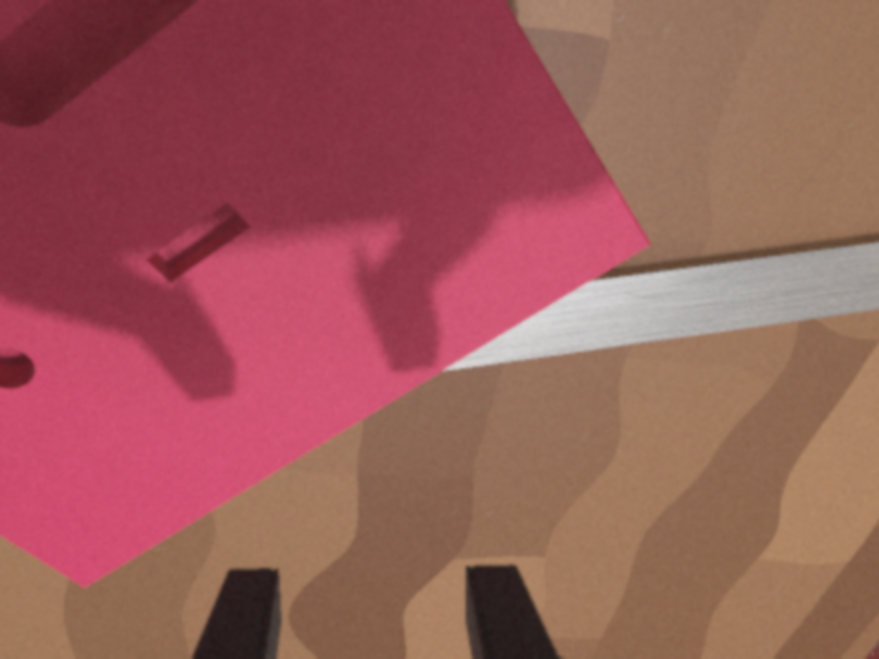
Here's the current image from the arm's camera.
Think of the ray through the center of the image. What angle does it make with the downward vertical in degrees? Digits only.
40
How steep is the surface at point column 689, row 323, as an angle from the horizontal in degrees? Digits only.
0
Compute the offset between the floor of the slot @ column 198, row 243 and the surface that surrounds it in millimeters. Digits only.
4
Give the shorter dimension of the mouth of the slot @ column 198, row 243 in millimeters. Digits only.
6
